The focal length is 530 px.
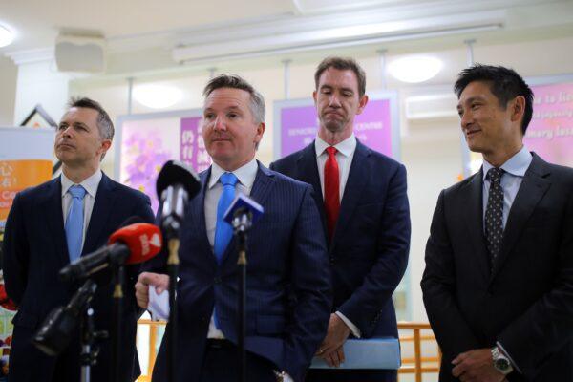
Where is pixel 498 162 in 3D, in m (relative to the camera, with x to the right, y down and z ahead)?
(0.82, -0.11, 2.02)

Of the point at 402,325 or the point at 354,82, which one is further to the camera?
the point at 402,325

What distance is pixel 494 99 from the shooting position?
207 cm

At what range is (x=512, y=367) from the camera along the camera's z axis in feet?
5.68

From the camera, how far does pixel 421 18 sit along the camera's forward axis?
4473mm

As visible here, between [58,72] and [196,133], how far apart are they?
1639 millimetres

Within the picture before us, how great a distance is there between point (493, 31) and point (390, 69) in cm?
114

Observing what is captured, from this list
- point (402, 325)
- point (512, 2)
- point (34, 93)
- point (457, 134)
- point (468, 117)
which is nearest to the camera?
point (468, 117)

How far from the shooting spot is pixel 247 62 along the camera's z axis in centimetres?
509

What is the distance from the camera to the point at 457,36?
4.53 metres

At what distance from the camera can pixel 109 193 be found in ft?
7.43

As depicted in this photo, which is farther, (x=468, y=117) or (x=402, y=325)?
(x=402, y=325)

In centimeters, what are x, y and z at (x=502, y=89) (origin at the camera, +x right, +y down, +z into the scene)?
(86, -40, 208)

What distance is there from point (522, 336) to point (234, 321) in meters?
0.94

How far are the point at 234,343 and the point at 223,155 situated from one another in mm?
636

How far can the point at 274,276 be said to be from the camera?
1729 millimetres

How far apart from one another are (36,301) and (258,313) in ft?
3.18

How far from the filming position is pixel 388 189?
7.02 ft

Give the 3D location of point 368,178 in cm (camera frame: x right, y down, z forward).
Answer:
(33, -5, 214)

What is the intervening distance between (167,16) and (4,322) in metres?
2.85

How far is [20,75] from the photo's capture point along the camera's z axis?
5.59 metres

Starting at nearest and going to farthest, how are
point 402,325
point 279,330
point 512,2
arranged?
1. point 279,330
2. point 402,325
3. point 512,2

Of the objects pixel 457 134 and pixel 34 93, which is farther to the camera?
pixel 457 134
